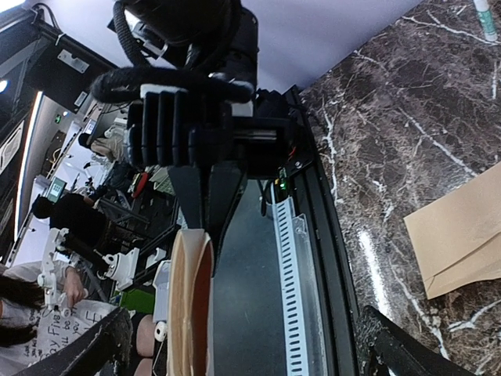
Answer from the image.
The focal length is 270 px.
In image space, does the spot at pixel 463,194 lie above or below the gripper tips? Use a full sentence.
In the photo, the spot at pixel 463,194 is above the gripper tips.
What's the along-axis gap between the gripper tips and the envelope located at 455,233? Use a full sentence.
Measured along the approach axis, the fingertips are short of the envelope located at 455,233 by 0.144 m.
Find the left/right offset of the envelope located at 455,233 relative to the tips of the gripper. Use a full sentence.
Lining my fingers up with the envelope located at 455,233 takes a sideways move of 0.257 m right.
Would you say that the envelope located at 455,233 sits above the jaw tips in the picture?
Yes.
